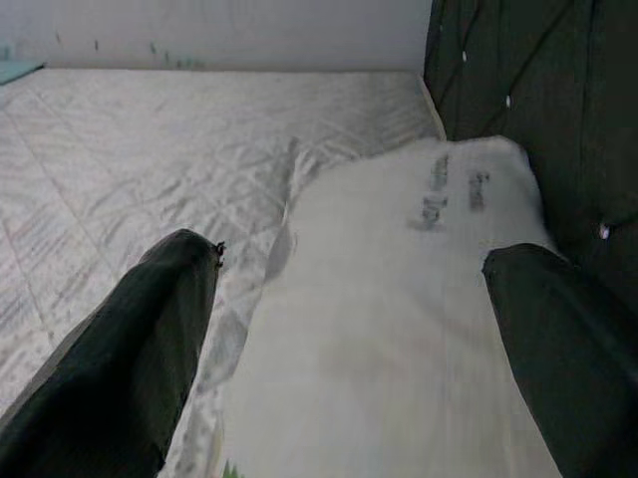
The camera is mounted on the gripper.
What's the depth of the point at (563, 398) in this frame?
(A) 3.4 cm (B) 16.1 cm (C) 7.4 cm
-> (C)
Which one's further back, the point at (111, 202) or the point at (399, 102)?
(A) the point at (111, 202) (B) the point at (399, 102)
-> (B)
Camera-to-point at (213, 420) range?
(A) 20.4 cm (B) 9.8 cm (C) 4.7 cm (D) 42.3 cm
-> (D)
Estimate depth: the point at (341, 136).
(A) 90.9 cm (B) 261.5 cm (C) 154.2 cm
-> (A)
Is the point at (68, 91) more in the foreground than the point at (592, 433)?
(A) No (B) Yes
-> (A)
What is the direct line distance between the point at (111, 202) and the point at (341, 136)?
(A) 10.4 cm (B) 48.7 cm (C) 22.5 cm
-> (B)
